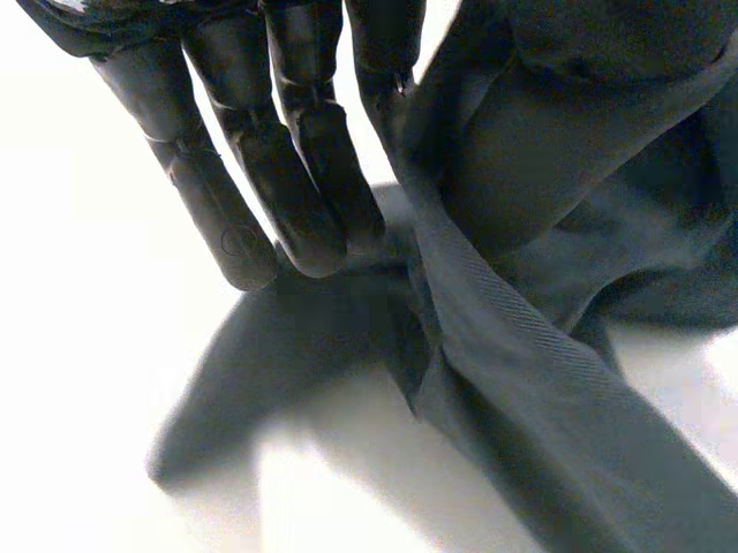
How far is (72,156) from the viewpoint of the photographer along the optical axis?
0.523 meters

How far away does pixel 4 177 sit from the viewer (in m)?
0.451

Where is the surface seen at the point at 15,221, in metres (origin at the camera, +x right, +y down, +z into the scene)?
(-0.297, -0.049, 0.376)

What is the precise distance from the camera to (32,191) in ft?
1.411

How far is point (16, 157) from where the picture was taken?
1.654ft

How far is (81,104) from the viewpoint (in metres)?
0.558

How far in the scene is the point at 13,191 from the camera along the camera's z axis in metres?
0.426

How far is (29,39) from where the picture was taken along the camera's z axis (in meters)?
0.510

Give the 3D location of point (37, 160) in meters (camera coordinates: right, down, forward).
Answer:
(-0.370, -0.133, 0.499)

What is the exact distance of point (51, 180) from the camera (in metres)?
0.456

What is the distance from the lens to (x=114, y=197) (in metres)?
0.432
